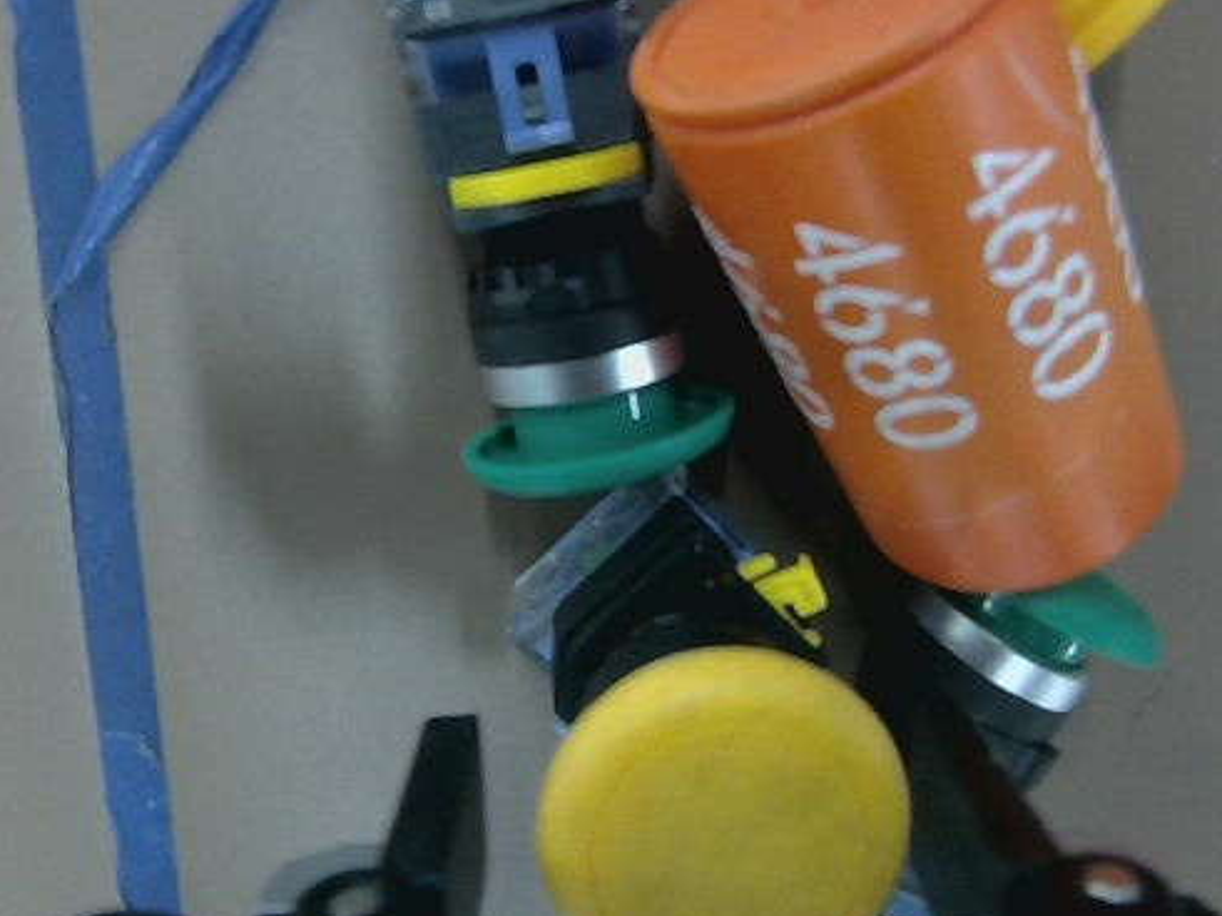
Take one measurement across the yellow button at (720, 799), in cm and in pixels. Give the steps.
Actual size ≈ 3.7 cm
Opposite edges: (541, 799), (907, 799)
Apparent size = 907 - 541 = 366 px
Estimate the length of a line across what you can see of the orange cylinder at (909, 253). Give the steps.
Actual size ≈ 4.2 cm
Opposite edges: (744, 304), (1115, 190)
Apparent size = √((1115 - 744)² + (304 - 190)²) = 388 px
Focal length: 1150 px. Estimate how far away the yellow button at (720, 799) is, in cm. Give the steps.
Depth = focal length · actual size / apparent size = 1150 · 3.7 / 366 = 11.6 cm
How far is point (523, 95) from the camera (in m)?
0.139
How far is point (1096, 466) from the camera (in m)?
0.138
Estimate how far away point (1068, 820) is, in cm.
20.5
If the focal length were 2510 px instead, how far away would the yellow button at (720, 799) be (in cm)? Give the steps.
Depth = focal length · actual size / apparent size = 2510 · 3.7 / 366 = 25.4 cm
